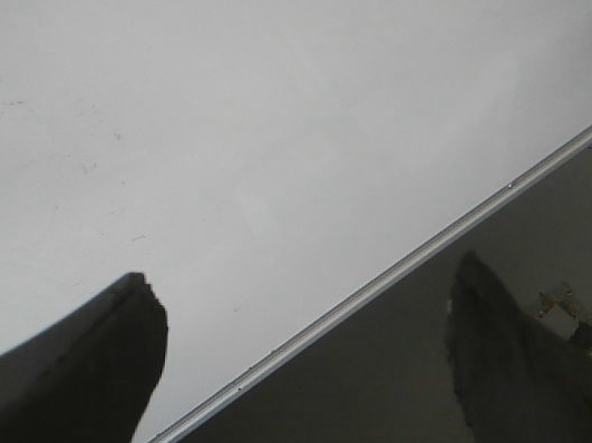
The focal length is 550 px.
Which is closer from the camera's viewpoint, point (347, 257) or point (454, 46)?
point (454, 46)

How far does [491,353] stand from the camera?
0.097 m

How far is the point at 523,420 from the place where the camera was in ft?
0.284

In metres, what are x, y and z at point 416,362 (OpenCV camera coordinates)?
(0.233, 0.272, 1.078)

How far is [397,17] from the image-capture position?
0.346 meters

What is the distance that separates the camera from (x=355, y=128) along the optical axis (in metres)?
0.375

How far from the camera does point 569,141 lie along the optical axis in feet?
1.522

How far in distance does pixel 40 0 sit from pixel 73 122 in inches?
2.55

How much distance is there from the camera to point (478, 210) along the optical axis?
18.12 inches

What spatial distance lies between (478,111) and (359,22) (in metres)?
0.129

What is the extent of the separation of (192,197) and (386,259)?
6.97 inches

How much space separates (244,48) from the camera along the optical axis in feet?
1.046

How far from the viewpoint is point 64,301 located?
0.355 m

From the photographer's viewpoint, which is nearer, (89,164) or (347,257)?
(89,164)

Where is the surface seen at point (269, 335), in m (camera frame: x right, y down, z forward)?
(-0.021, 0.090, 0.439)

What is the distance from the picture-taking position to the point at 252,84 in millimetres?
331

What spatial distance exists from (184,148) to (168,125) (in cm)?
1.8

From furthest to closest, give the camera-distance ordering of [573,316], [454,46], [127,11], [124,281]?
[573,316] → [454,46] → [127,11] → [124,281]

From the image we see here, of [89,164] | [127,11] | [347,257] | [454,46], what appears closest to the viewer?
[127,11]

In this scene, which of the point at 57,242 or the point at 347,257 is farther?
the point at 347,257

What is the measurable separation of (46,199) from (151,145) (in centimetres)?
6.6

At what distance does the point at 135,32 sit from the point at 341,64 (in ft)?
0.421

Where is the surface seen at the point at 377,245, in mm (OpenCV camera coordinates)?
(65, 19, 437)
